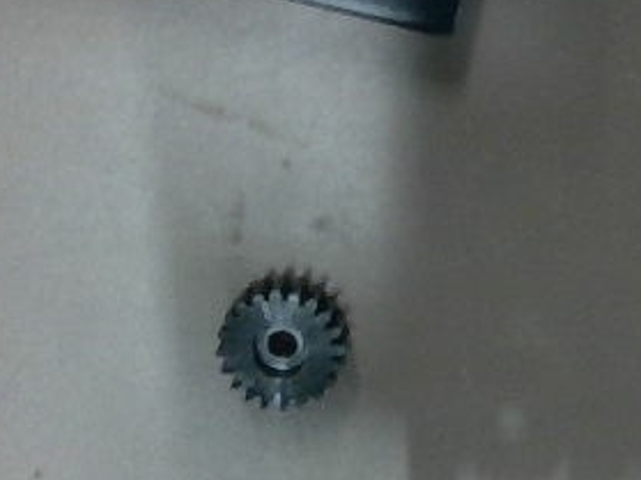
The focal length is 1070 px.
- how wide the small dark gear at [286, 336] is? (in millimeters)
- 21 mm wide.
